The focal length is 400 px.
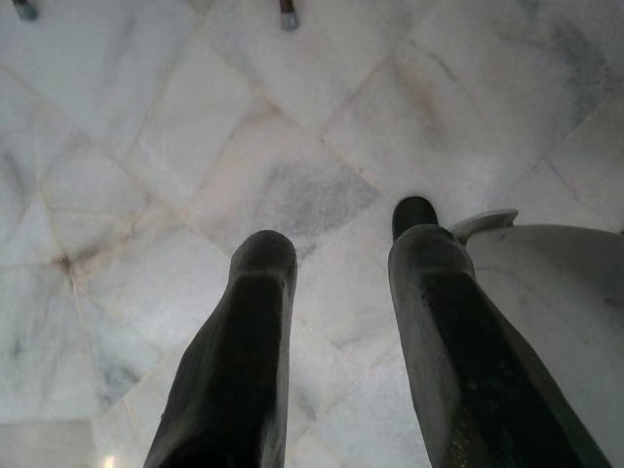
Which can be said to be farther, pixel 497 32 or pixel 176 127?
pixel 176 127

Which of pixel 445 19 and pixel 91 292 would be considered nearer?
pixel 445 19

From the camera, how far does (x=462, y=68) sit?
587 mm

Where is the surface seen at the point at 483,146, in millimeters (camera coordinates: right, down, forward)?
(251, -133, 594)

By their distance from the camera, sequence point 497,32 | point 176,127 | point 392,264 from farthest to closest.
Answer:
point 176,127 → point 497,32 → point 392,264

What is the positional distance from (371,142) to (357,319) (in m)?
0.28

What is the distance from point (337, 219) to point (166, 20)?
0.43 m

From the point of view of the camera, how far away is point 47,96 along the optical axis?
0.68 m

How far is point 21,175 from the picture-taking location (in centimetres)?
70.2

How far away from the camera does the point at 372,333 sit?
2.084ft

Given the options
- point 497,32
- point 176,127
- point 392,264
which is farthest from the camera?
point 176,127

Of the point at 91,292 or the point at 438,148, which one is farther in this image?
the point at 91,292

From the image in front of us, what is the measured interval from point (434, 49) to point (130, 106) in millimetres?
498

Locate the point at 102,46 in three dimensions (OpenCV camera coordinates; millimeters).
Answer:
(-364, -319, 659)

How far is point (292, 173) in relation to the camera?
623mm

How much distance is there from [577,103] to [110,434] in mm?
960

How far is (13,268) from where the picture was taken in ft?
2.36

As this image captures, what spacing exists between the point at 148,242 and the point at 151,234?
15 mm

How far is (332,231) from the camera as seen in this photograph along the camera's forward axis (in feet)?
2.05

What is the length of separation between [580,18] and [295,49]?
41.5cm

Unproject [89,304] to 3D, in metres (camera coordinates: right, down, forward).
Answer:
(-0.408, 0.125, 0.697)

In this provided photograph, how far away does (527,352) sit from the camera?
0.200ft

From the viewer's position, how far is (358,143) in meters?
0.61
